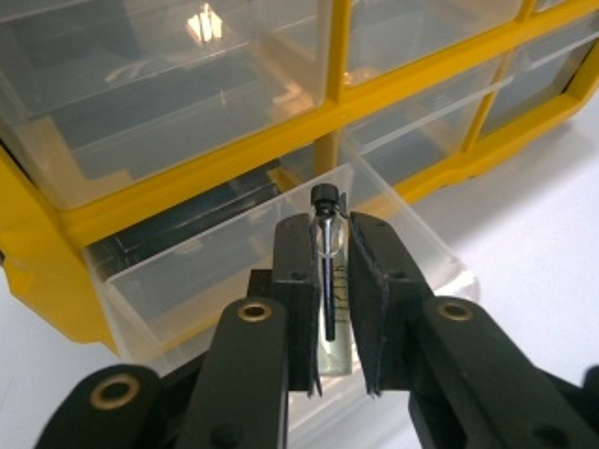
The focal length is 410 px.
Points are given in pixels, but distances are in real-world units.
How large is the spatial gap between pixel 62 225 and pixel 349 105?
12.4cm

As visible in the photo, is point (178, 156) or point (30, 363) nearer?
point (178, 156)

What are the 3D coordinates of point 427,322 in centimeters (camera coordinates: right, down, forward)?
(2.2, 1.7, 7.1)

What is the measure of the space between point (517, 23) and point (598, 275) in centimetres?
16.7

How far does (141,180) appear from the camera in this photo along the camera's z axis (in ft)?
0.488

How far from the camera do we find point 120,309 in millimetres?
155

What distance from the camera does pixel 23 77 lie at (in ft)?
0.341

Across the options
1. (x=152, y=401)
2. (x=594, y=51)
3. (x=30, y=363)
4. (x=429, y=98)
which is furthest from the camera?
(x=594, y=51)

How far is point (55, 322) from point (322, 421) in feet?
0.457

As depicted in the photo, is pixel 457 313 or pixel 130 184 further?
pixel 130 184

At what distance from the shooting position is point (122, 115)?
0.129 m

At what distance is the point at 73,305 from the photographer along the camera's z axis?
15.5cm

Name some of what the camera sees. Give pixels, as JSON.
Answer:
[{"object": "small glass vial", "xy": [326, 272]}, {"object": "pulled-out clear drawer", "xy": [199, 272]}]

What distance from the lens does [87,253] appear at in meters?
0.147

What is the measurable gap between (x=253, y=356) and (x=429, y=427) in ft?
0.103

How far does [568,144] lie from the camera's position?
0.334m

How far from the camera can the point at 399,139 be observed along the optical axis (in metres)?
0.239

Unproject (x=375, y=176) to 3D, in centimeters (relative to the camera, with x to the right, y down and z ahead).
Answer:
(3.2, -2.0, 17.5)
